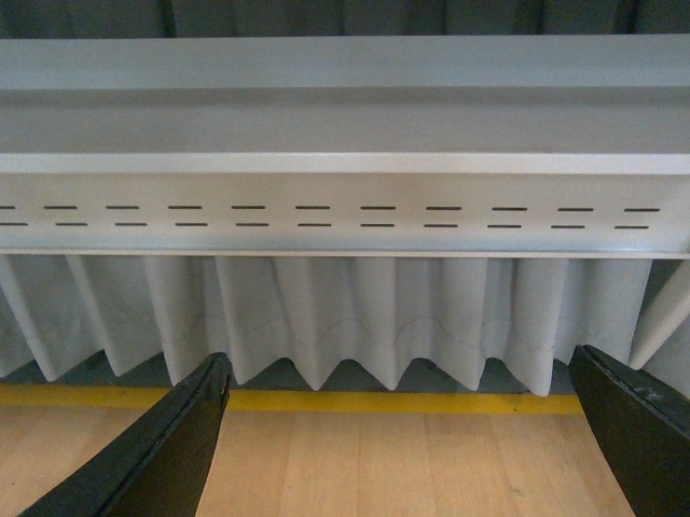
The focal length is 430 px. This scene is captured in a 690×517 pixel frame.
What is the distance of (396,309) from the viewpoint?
2.483 ft

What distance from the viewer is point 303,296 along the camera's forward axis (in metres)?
0.719

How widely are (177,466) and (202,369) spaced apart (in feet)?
0.063

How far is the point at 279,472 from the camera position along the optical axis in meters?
0.694

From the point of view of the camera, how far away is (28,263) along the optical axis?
0.732 metres

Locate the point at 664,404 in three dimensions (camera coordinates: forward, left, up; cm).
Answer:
(7.5, -5.6, -2.5)

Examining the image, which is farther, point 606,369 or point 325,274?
point 325,274

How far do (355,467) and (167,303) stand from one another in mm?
414

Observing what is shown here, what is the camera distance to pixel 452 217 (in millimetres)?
602

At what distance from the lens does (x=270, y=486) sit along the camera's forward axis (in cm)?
67.4

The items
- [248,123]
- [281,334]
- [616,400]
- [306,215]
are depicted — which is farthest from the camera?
[281,334]

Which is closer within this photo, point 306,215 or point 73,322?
point 306,215

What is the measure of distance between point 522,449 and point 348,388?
315 millimetres

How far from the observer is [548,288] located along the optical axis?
67.6cm

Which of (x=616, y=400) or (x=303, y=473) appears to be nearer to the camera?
(x=616, y=400)

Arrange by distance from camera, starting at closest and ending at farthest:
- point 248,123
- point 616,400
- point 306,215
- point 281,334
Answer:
point 616,400
point 248,123
point 306,215
point 281,334

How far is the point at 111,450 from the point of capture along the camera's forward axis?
0.222 ft

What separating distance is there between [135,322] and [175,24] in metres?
0.495

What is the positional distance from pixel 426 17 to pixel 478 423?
0.636m

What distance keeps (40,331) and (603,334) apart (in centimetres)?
95.5

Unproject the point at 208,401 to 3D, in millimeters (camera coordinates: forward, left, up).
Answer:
(86, 28, -28)

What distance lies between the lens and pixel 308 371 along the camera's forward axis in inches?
27.47

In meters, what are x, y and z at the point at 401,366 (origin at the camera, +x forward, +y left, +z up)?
(0.712, -0.093, -0.171)
